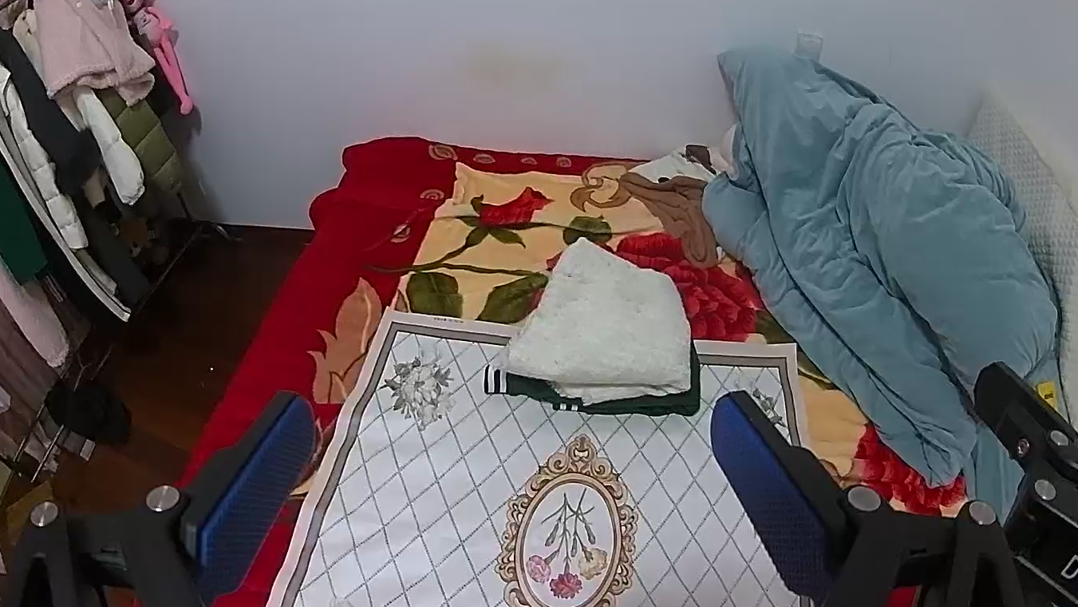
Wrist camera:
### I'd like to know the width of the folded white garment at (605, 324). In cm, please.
Roughly 24.9 cm.

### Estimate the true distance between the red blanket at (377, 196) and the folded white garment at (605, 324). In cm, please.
Just about 67.5 cm.

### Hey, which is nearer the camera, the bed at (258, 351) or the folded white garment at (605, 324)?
Pretty sure it's the folded white garment.

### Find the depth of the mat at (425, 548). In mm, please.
Somewhere near 569 mm.

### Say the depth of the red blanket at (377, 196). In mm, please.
I'd estimate 1154 mm.

